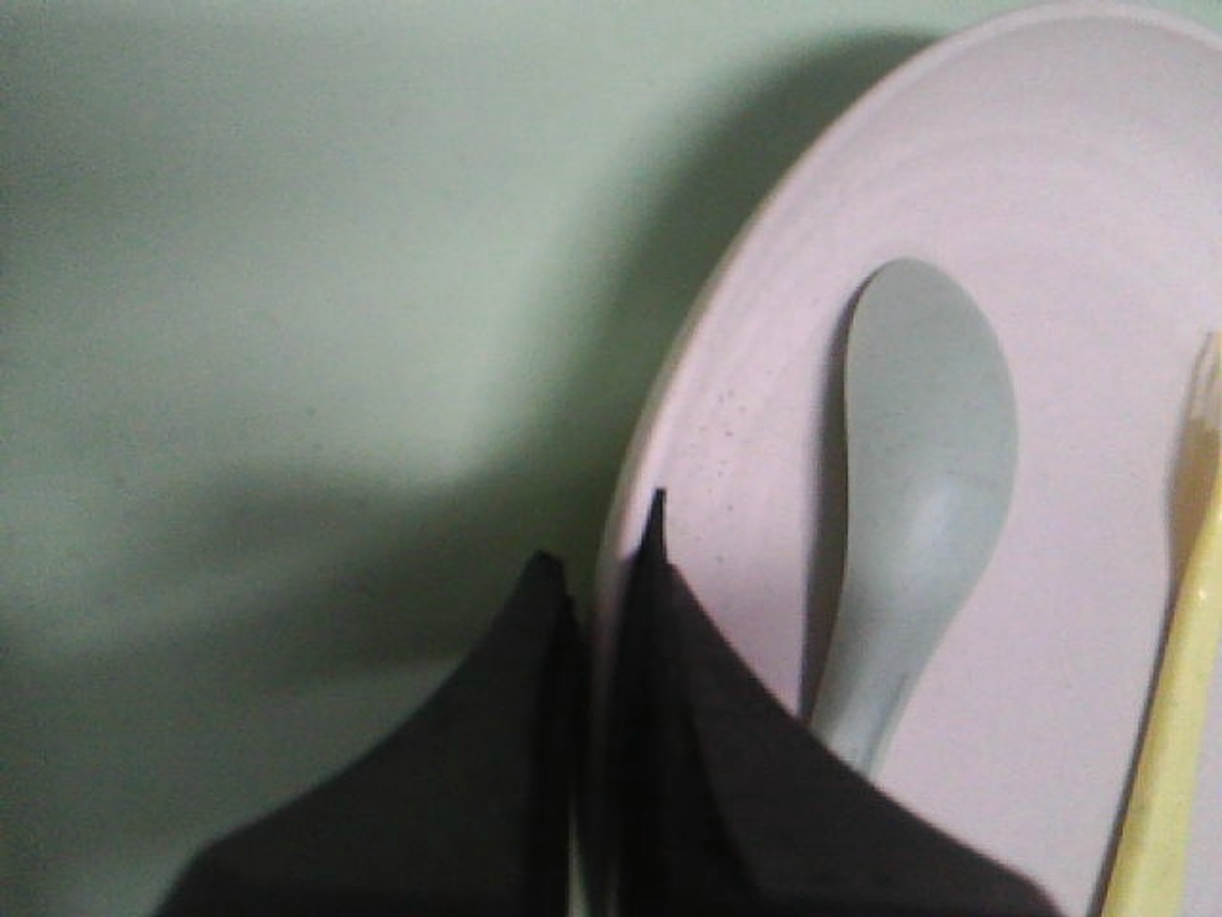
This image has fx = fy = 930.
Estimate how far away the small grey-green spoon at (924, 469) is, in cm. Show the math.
True span ≈ 7.7 cm
Endpoints: (903, 703), (943, 275)
Apparent span = √((943 - 903)² + (703 - 275)²) = 430 px
Distance from the camera = focal length · true span / apparent span = 930 · 7.7 / 430 = 16.7 cm
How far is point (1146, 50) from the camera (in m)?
0.174
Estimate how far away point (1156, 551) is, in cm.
21.3
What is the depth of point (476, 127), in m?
0.138
